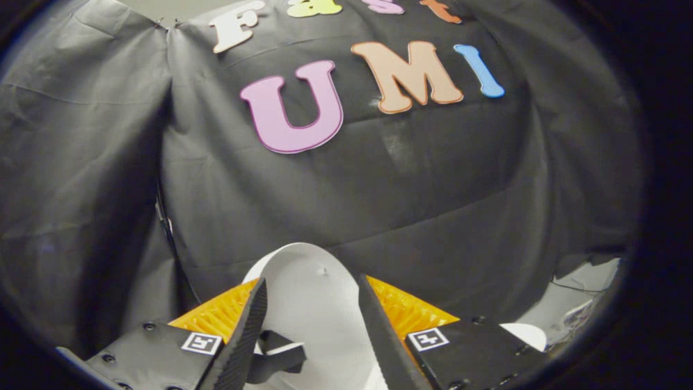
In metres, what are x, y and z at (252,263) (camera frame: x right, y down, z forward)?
(-0.258, 0.223, 0.572)

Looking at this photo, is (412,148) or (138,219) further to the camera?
(412,148)

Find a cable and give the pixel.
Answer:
[579,290]

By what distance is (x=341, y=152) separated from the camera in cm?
61.4

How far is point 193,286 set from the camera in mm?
514

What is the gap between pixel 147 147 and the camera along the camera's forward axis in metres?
0.453

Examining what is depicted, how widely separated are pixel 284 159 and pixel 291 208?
157 mm

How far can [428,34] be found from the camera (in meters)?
0.639

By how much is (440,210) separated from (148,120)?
0.935m

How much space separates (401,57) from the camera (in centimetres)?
60.9

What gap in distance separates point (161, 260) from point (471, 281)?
3.173ft

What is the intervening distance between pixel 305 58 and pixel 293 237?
0.627 m

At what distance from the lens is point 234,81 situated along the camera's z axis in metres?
0.591

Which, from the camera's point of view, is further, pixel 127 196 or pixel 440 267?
pixel 440 267

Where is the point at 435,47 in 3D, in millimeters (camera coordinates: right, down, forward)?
(364, -630, 638)

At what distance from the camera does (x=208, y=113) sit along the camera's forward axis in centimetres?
58.4

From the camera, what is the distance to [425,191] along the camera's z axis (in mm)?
642

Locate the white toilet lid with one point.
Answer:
(310, 308)
